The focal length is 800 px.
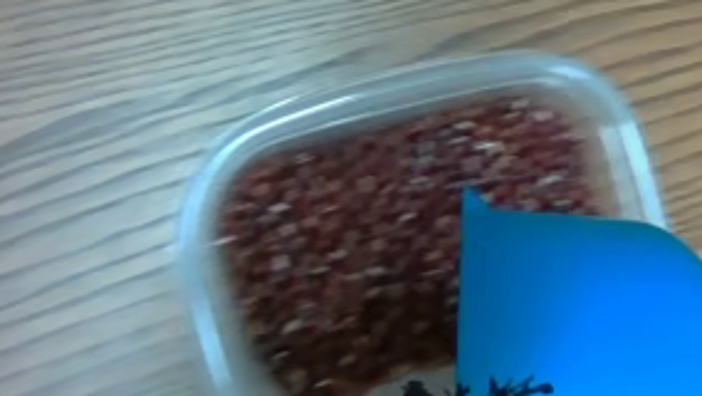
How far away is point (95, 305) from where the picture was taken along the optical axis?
324 mm

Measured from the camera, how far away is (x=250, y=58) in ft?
1.08

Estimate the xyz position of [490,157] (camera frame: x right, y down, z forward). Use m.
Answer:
(0.053, -0.015, 0.299)

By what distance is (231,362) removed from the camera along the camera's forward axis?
260 mm

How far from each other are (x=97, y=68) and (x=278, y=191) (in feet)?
0.31

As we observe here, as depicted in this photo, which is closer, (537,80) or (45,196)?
(537,80)

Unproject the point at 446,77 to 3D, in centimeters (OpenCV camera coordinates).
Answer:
(3.2, -4.0, 26.2)

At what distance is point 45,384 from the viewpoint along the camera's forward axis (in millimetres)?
321

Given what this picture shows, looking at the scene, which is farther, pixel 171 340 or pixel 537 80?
pixel 171 340

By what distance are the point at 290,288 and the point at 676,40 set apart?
0.21m

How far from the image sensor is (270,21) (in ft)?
1.09

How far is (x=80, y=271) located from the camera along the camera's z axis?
1.061 feet

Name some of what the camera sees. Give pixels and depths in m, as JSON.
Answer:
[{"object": "tub", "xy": [206, 283], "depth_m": 0.258}, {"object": "scoop", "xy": [601, 370], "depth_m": 0.106}]

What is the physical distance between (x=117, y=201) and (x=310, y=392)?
10.7 centimetres

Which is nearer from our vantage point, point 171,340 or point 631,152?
point 631,152

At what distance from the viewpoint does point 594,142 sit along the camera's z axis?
28.7cm

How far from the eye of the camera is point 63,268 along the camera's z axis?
323 millimetres
